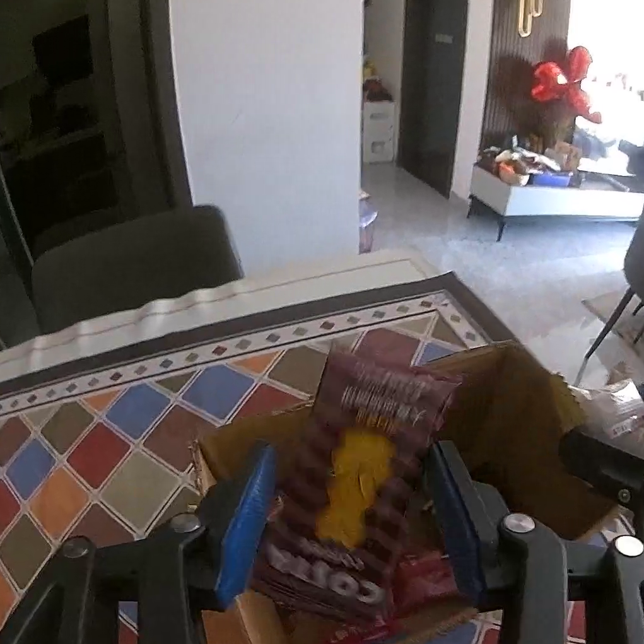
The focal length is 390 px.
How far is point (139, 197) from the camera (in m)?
1.261
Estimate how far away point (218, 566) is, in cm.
6.8
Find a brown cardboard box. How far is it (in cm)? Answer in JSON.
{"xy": [508, 416], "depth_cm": 29.7}
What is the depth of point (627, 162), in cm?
251.7
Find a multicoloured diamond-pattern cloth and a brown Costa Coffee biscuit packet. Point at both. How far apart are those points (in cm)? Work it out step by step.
Multicoloured diamond-pattern cloth: at (84, 447), depth ≈ 35.9 cm
Brown Costa Coffee biscuit packet: at (329, 552), depth ≈ 10.5 cm
Gap across the image ≈ 30.3 cm
Depth gap = 35.9 - 10.5 = 25.4 cm
Distance = √(gap across the image² + depth gap²) = √(30.3² + 25.4²) = 39.5 cm
